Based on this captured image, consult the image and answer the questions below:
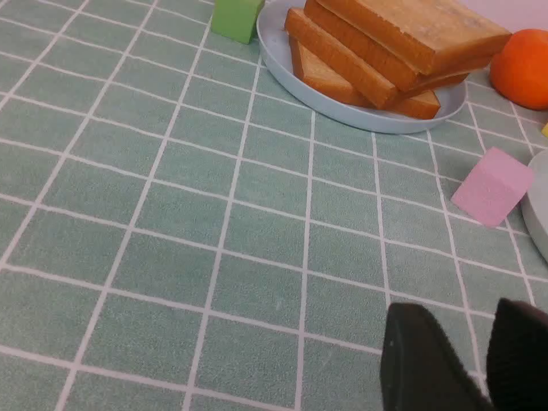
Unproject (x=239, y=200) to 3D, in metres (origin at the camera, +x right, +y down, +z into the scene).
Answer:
(-0.020, -0.003, 0.303)

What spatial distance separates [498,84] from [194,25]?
0.940 ft

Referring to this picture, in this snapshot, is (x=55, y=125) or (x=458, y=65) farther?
(x=458, y=65)

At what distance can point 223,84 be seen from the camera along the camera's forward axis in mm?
384

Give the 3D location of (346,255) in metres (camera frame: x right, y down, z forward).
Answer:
(0.041, 0.029, 0.295)

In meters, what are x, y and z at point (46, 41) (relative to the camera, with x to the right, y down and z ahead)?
(-0.159, -0.114, 0.359)

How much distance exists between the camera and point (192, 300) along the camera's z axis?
24.5 cm

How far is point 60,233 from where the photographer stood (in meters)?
0.248

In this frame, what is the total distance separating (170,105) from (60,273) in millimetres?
154

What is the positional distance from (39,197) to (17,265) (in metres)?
0.043

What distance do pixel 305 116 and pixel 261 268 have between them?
0.499 feet

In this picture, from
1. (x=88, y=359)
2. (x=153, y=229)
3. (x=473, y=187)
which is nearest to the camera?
(x=88, y=359)

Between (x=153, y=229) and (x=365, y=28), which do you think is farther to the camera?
(x=365, y=28)

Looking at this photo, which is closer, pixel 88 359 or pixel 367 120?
pixel 88 359

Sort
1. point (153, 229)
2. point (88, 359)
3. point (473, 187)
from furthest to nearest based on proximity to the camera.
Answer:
1. point (473, 187)
2. point (153, 229)
3. point (88, 359)

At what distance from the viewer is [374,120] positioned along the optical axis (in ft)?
1.247

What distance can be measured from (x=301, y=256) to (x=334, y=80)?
163mm

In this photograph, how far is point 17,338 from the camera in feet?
0.686

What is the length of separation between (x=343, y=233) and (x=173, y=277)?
10.8 cm

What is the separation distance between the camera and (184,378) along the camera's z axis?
0.715 ft

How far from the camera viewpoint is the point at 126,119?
1.070 ft

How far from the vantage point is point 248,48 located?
425mm

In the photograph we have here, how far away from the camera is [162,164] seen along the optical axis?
30.6cm
